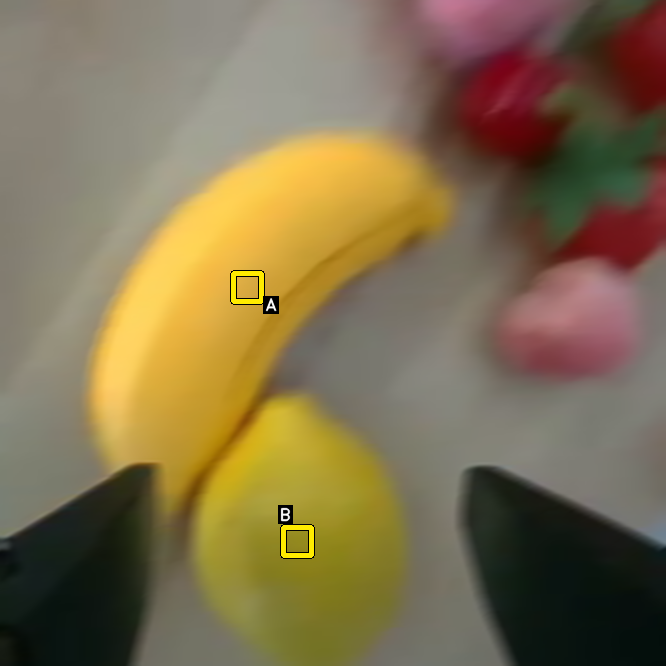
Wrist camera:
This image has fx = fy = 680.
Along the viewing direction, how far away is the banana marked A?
13.1 centimeters
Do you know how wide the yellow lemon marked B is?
5.0 centimeters
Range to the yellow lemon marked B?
12.9 centimeters
